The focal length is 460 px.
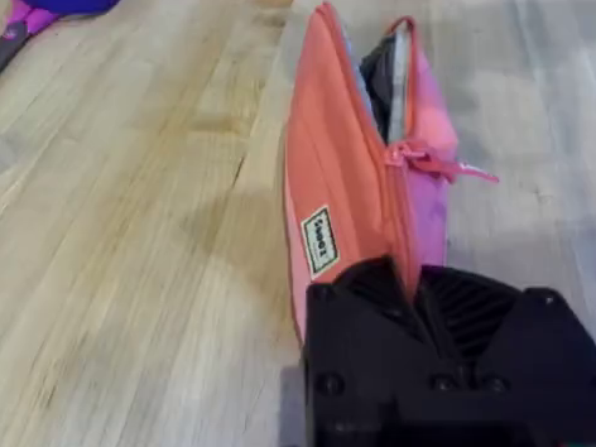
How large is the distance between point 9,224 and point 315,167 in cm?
20.4

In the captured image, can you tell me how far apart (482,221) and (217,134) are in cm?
19.6

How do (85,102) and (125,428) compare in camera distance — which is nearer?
(125,428)

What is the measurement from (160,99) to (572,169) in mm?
313

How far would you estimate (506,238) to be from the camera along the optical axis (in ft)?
0.984

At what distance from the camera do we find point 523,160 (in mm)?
338

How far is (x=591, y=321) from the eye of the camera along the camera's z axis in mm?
269

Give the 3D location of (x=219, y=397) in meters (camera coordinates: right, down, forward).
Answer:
(-0.041, 0.090, 0.238)

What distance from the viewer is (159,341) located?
0.253 metres

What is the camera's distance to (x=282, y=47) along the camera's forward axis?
401mm

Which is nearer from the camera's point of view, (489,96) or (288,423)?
(288,423)

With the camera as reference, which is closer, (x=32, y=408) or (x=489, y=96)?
(x=32, y=408)

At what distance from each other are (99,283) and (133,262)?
2.3 centimetres

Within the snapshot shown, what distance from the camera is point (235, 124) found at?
34.7 centimetres

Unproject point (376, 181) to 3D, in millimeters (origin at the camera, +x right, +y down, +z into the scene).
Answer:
(33, -18, 195)

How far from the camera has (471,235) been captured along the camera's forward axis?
299mm

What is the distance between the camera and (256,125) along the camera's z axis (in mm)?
347
